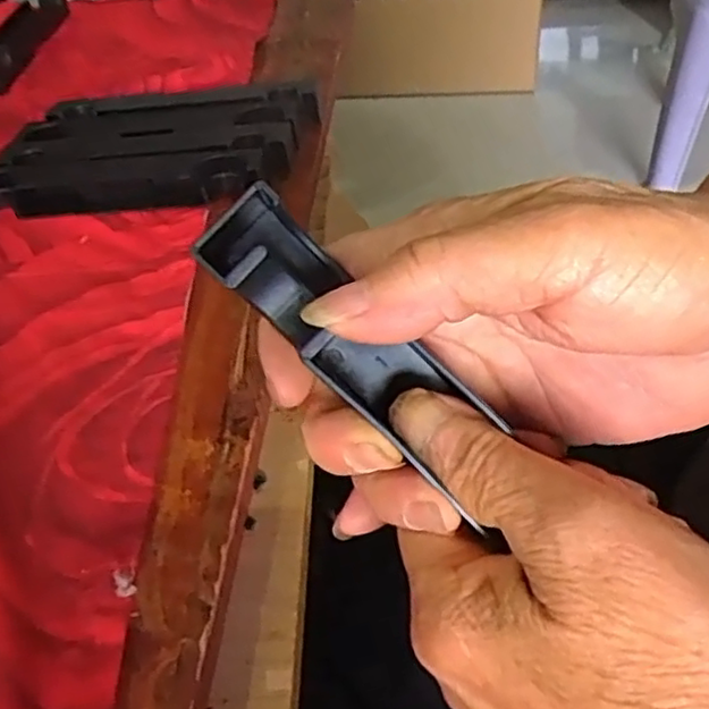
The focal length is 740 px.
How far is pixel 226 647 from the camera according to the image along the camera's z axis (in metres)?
0.28

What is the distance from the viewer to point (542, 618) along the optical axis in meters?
0.15

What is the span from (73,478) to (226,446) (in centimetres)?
6.7

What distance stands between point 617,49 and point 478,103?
719mm

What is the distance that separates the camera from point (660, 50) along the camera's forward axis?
163.7 centimetres

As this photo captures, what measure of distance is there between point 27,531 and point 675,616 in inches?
10.17

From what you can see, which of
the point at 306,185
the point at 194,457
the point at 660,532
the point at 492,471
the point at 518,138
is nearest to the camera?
the point at 660,532

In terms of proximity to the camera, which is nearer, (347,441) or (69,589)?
(347,441)

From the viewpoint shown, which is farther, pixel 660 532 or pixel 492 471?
pixel 492 471

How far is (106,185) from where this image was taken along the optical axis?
0.48 meters

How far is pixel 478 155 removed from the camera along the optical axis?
153.8 cm

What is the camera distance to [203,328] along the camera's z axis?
1.278ft

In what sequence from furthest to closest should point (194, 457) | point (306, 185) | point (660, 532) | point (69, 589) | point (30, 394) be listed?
point (306, 185) → point (30, 394) → point (194, 457) → point (69, 589) → point (660, 532)

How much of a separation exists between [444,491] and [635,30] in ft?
6.84

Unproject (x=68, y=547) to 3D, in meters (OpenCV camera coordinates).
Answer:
(-0.114, 0.077, 0.301)

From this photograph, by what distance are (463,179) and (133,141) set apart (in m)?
1.13

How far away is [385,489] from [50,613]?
6.38 inches

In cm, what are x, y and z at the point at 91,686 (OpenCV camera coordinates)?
(-9.0, 11.4, 25.9)

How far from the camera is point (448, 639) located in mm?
170

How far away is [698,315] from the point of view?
0.17 meters

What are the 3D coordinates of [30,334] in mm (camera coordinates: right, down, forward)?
(-172, -11, 401)

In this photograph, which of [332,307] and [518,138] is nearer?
[332,307]

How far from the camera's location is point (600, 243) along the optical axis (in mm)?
159
